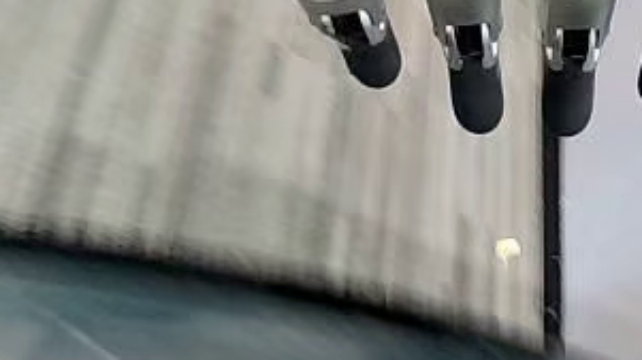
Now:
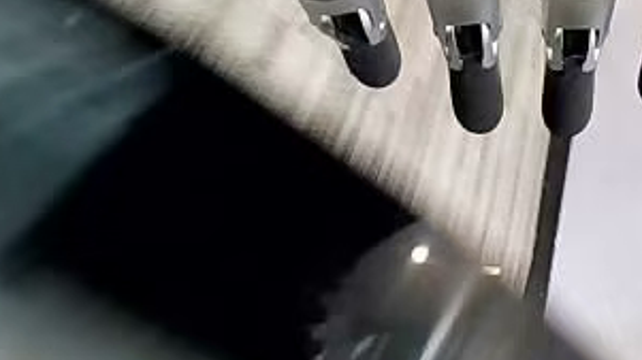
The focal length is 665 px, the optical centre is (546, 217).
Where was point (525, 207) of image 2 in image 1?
[530, 181]
